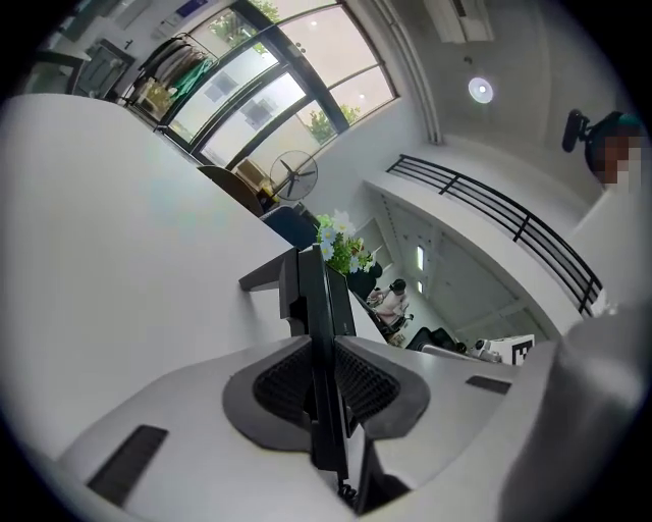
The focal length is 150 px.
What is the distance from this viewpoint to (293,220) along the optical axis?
2.190 ft

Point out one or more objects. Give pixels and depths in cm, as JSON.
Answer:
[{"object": "handset", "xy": [314, 297], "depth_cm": 12.1}]

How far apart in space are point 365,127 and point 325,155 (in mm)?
1111

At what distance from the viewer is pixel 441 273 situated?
353.7cm

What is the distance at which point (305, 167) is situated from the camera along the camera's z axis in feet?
9.380

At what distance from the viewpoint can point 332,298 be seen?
0.577ft

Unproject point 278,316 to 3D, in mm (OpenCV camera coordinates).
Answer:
(-63, 82, 210)

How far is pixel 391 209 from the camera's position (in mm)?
3864

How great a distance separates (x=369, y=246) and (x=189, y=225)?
5051 mm

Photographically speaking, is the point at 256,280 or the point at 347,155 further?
the point at 347,155

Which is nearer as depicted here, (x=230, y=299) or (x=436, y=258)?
(x=230, y=299)

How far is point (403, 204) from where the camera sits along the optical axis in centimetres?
272.7

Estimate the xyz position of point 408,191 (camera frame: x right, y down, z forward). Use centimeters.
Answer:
(164.4, -132.3, 258.4)

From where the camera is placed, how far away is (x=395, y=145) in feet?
9.966

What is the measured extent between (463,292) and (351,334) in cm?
447.5

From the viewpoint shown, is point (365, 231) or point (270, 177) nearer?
point (270, 177)

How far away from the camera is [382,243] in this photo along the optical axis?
5063 millimetres

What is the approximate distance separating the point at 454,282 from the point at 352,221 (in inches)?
122.33
